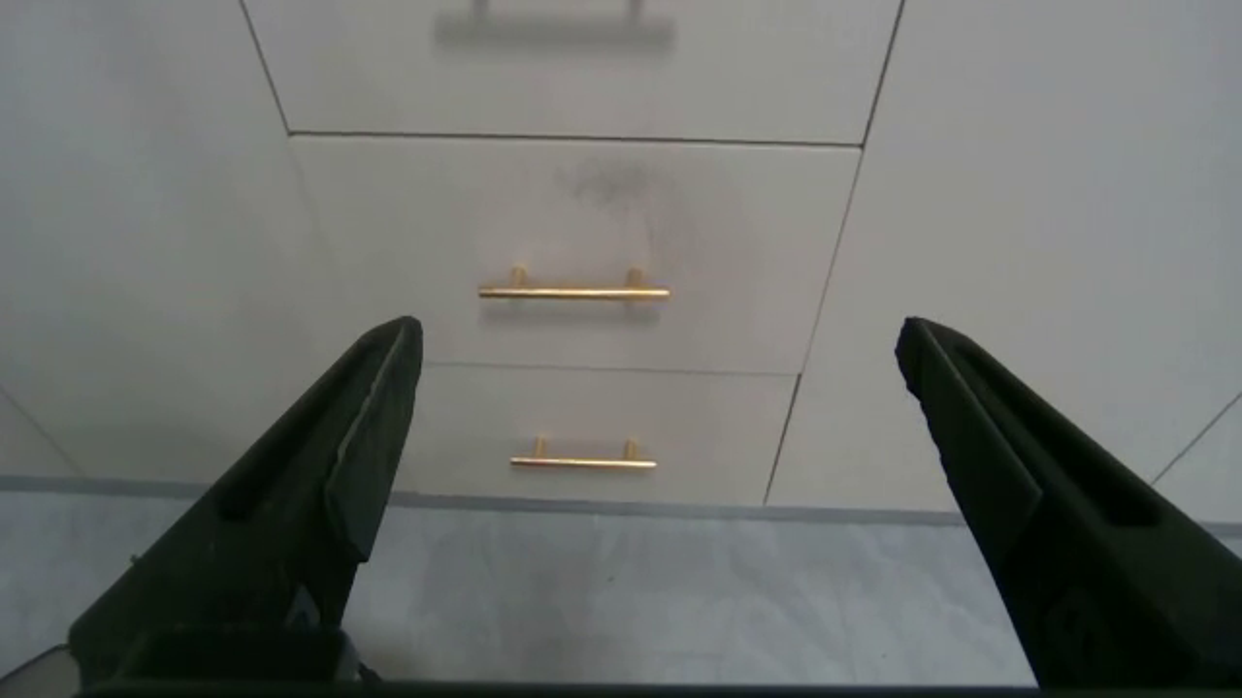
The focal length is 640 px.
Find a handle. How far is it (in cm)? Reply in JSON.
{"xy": [524, 462], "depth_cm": 68.9}
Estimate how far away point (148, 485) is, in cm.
77.4
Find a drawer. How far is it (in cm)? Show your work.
Position in the image: (687, 68)
Edges: (270, 71), (880, 71)
Span in the image = 880 - 270 = 610 px
Actual span ≈ 39.4 cm
Distance from the camera = focal length * actual span / span in the image = 640 * 39.4 / 610 = 41.3 cm
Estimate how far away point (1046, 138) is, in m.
0.430
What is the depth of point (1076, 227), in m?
0.480
